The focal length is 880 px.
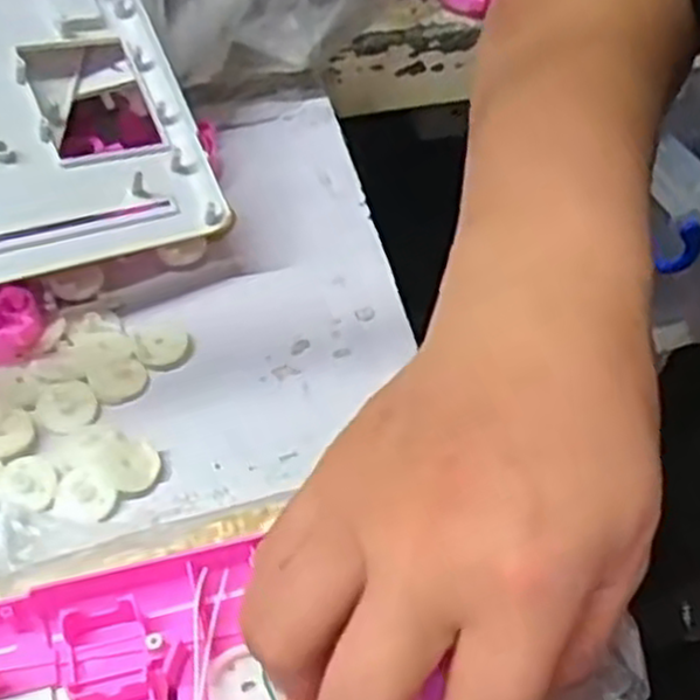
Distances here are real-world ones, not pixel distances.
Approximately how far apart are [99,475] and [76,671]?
0.312 ft

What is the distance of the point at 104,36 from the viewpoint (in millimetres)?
423

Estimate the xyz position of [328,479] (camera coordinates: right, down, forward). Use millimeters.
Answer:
(-5, 34, 226)

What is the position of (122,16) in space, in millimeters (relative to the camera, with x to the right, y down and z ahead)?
(-103, -148, 425)

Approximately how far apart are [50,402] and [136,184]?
100 mm

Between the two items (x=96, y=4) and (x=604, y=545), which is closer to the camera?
(x=604, y=545)

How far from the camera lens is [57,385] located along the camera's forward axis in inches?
14.17

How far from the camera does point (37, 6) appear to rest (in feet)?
1.351

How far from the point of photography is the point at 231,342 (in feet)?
1.262

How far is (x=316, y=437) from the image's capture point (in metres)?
0.347

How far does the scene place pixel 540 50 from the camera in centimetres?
29.7

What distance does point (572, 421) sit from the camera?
20.5 centimetres

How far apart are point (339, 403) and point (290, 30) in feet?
0.757

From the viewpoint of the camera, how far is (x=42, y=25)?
411 millimetres

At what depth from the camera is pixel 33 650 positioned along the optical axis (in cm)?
24.8

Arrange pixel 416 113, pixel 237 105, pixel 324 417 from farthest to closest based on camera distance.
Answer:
1. pixel 416 113
2. pixel 237 105
3. pixel 324 417

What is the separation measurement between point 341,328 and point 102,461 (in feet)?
0.385

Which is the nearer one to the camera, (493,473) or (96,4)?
(493,473)

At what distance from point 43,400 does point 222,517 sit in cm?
12.6

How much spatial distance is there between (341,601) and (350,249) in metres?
0.246

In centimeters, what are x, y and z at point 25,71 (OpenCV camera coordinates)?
(-13.6, -11.5, 39.2)

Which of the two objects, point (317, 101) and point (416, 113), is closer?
point (317, 101)

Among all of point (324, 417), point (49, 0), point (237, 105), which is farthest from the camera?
point (237, 105)
